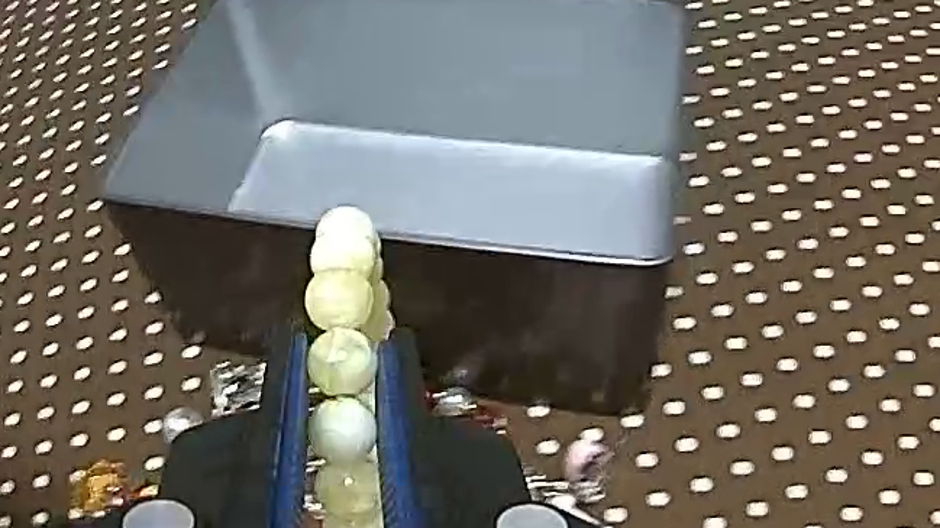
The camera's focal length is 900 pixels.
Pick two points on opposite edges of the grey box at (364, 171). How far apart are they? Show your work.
True size: about 16.4 cm
Opposite edges: (121, 141), (673, 210)
Size in the image = sqrt((673 - 121)^2 + (210 - 141)^2) = 556 px
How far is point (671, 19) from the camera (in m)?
0.236
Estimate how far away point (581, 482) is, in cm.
20.7
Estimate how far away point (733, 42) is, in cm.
31.4
